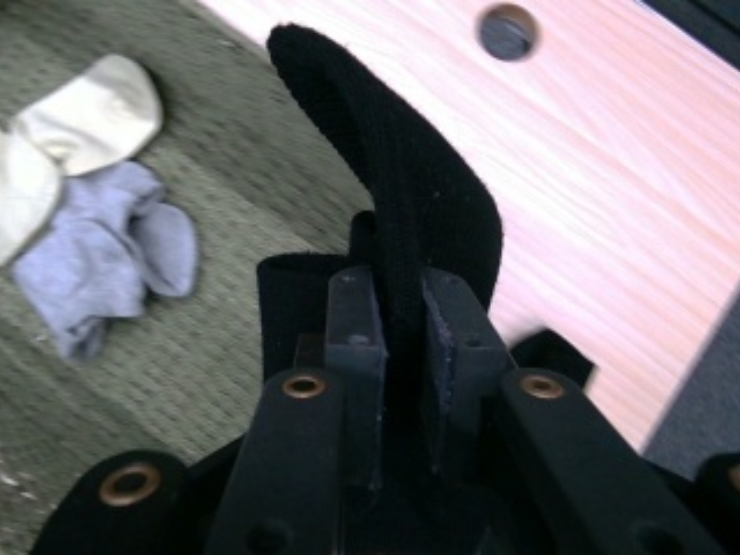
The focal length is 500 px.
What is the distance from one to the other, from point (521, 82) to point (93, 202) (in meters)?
0.321

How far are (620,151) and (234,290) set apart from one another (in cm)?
30.6

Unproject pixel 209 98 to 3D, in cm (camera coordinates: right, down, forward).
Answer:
(-11.5, -12.8, 35.4)

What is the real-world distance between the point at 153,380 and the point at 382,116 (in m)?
0.288

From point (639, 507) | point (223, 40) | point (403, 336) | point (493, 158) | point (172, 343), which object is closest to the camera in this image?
point (639, 507)

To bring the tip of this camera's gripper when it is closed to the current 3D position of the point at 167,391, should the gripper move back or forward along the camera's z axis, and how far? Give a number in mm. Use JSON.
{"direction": "forward", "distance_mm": 222}

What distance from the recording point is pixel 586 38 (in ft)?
1.309

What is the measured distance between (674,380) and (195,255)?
350 mm

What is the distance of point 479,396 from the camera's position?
0.263 ft

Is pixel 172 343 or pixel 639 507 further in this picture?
pixel 172 343

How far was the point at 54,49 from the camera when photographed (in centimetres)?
35.8

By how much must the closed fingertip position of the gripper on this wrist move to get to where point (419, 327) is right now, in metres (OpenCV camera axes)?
(0.005, 0.003, -0.017)

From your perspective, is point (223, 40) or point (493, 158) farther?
point (493, 158)

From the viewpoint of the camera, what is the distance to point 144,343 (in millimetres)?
337

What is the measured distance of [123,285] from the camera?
0.320 meters

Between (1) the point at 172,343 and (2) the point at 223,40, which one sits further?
(1) the point at 172,343

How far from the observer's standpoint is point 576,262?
374 mm

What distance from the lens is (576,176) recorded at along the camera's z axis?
0.383m

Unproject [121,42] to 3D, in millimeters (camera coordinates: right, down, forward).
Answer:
(-181, -171, 357)

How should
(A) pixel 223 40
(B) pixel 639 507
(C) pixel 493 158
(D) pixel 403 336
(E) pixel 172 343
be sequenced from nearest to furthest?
(B) pixel 639 507, (D) pixel 403 336, (A) pixel 223 40, (E) pixel 172 343, (C) pixel 493 158

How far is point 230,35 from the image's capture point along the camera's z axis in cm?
25.4

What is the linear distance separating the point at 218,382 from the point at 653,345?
12.19 inches

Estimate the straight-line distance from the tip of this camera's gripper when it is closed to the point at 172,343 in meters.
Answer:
0.269

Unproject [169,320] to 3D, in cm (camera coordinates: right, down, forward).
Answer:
(-13.8, 3.0, 34.1)

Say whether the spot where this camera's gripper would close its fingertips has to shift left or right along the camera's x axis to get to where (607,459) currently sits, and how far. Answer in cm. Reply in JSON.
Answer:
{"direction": "right", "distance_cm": 2.3}

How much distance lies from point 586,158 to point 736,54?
3.566 feet

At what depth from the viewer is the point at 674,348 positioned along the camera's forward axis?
0.371 meters
